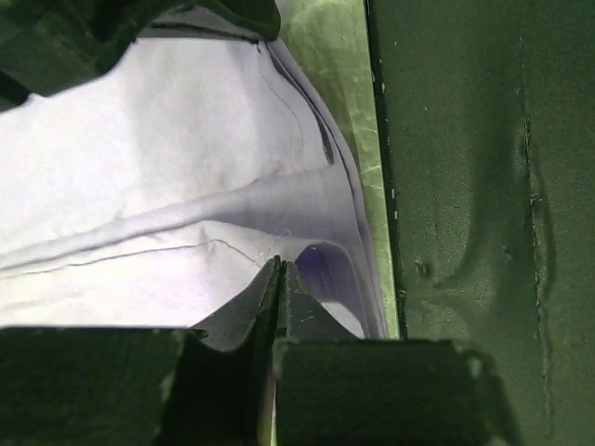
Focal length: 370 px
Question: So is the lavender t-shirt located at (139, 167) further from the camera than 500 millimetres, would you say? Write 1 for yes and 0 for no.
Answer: 0

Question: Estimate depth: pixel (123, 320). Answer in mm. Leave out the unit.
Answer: 248

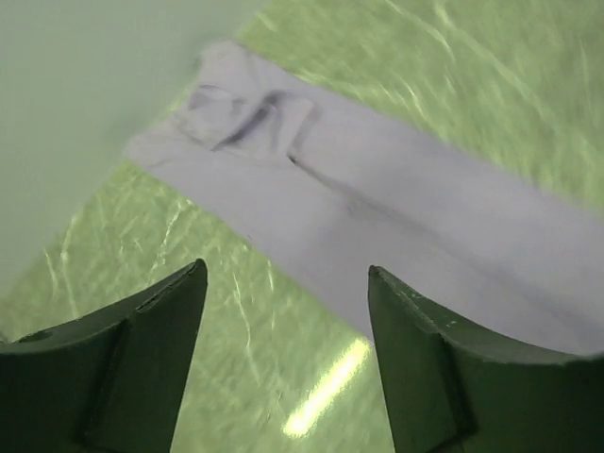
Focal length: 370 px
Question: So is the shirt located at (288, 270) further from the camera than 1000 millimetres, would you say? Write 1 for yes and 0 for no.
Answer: 0

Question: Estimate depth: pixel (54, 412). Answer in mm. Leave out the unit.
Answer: 61

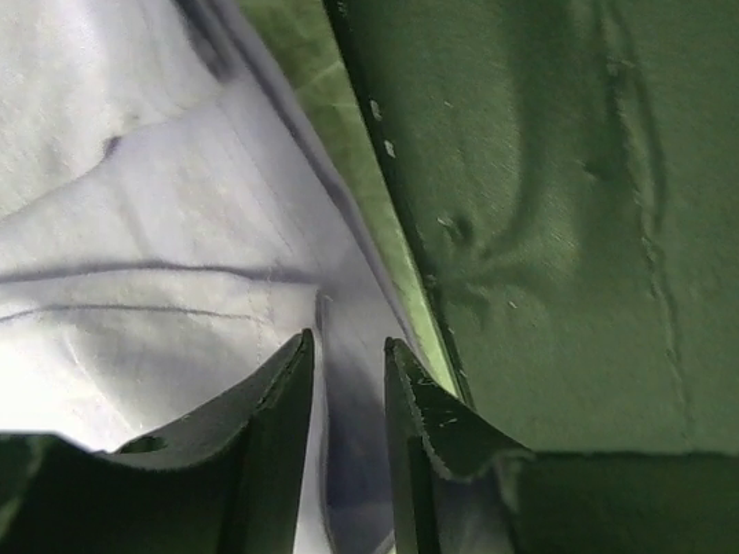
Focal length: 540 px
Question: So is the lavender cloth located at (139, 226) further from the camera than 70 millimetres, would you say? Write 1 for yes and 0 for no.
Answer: 1

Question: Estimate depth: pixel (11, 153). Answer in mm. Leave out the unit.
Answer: 158

